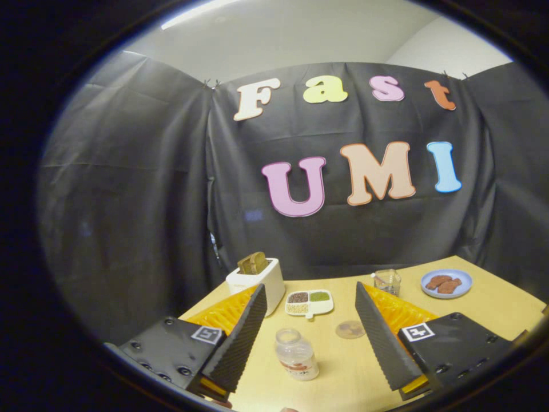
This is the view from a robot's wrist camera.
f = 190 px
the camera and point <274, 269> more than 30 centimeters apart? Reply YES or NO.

YES

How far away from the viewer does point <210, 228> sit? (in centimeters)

about 97.1 centimeters

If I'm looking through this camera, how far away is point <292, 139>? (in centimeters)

about 84.3 centimeters

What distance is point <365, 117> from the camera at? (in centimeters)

about 73.6 centimeters

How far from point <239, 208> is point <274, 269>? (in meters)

about 0.458 meters

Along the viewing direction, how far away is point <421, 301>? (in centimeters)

about 36.1 centimeters

